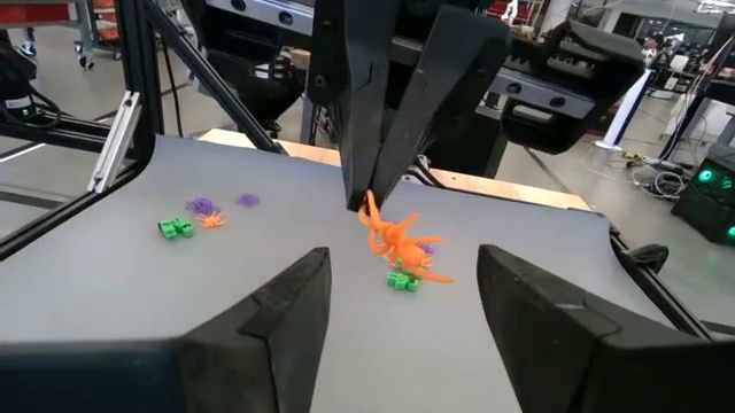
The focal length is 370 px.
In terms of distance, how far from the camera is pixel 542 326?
0.238ft

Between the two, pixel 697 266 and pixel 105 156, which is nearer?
pixel 105 156

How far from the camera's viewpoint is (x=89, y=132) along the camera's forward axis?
0.597 metres

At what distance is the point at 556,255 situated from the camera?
519 mm

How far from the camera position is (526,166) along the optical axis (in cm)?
341.7

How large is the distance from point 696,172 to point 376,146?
3.850 metres

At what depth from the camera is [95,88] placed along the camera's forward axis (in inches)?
117.24

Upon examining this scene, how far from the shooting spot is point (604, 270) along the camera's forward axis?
0.506 m

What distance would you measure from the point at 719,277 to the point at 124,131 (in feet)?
10.179

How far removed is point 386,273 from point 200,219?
240mm

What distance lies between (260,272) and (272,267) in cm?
1.5

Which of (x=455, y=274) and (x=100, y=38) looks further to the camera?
(x=100, y=38)

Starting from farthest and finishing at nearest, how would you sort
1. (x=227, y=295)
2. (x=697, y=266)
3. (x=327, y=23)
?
(x=697, y=266) → (x=227, y=295) → (x=327, y=23)

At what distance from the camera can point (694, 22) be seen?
375.0 centimetres

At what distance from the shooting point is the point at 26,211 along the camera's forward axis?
173.0 centimetres

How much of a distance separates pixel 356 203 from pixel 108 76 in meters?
4.084

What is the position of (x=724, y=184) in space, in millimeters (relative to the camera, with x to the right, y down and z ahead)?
(2615, -140, 2696)

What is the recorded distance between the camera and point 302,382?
3.08 inches

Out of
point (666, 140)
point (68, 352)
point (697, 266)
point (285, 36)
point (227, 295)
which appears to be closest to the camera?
point (68, 352)

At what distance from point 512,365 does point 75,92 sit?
12.009ft

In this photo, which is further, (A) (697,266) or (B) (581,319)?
(A) (697,266)

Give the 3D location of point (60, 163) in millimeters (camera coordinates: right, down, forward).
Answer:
(-1783, -233, 2153)

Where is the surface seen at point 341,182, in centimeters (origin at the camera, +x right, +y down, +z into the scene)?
(-3.9, -3.3, 60.7)
